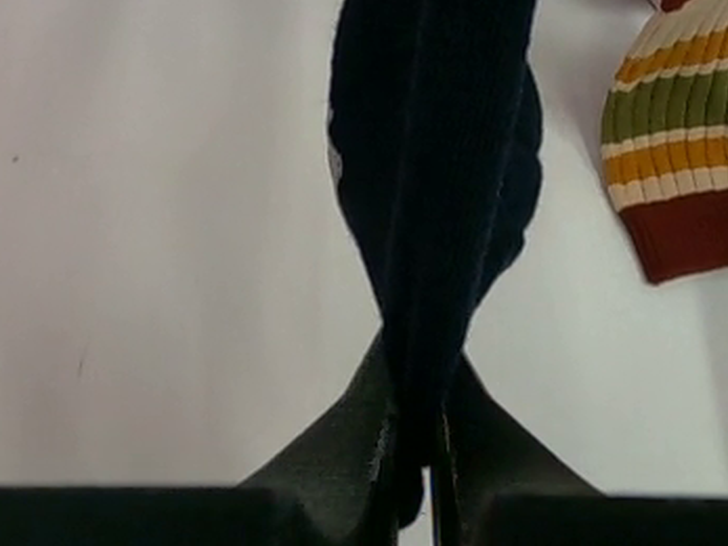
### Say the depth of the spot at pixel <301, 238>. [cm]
Approximately 34.7 centimetres.

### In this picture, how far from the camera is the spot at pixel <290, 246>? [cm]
Somewhere near 34.4 centimetres.

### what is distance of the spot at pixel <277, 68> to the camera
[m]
0.387 metres from the camera.

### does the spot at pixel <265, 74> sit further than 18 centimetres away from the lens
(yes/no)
Yes.

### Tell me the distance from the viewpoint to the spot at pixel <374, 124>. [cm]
10.0 centimetres or so.

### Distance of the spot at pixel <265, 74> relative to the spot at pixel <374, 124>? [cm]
Around 29.6 centimetres.

